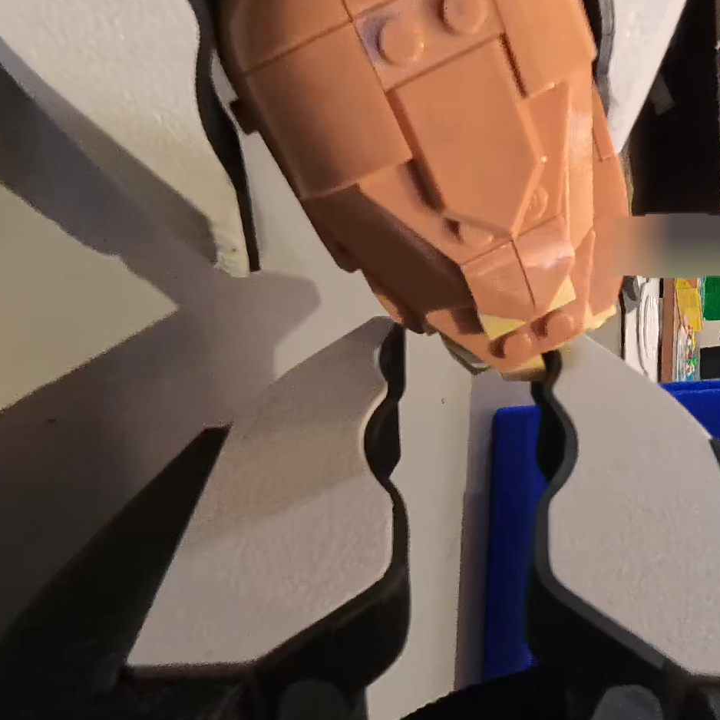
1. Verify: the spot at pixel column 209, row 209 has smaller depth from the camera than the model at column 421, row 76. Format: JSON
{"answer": false}
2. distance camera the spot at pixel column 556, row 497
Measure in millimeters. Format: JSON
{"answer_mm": 79}
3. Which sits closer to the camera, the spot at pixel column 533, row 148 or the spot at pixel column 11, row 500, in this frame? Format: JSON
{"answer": "spot at pixel column 533, row 148"}
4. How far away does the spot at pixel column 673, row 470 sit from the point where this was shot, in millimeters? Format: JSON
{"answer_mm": 81}
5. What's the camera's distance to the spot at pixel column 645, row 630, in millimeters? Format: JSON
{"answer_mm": 62}
